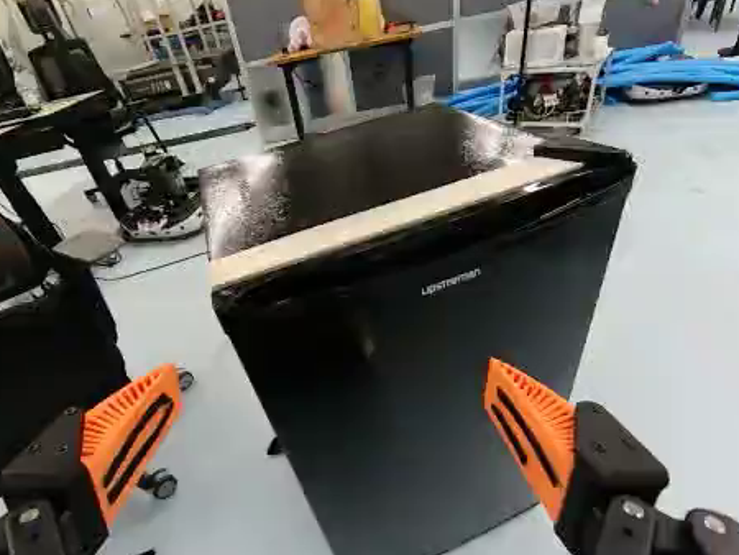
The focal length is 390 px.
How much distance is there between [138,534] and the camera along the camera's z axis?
94.1cm

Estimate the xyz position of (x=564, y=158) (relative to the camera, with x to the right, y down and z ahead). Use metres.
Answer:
(0.220, -0.135, 0.472)

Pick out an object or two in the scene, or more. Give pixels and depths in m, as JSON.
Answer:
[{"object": "pale strip", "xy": [391, 225], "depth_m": 0.403}, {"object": "blue tubing", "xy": [713, 74], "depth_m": 2.822}, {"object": "door", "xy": [450, 388], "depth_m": 0.524}]

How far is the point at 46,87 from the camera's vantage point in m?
2.11

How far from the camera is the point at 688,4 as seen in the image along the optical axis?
3.08m

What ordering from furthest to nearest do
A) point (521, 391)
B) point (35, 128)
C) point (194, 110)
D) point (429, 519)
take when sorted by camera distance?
point (194, 110) > point (35, 128) > point (429, 519) > point (521, 391)

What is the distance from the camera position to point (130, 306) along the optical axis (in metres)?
1.79

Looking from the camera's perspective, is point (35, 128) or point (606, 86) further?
point (606, 86)

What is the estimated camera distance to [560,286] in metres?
0.50

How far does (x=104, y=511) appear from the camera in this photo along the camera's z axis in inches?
4.49

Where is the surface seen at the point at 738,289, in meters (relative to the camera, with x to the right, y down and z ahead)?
(1.220, 0.043, 1.398)

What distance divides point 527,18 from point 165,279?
2.50 m

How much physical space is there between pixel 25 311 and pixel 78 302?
0.12 m

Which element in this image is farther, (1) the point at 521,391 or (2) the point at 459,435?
(2) the point at 459,435

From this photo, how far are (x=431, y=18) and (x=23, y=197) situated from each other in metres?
2.85

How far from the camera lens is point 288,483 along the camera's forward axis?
1.01 meters

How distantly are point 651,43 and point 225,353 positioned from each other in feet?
12.73

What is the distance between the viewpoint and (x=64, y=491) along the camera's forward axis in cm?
10.1
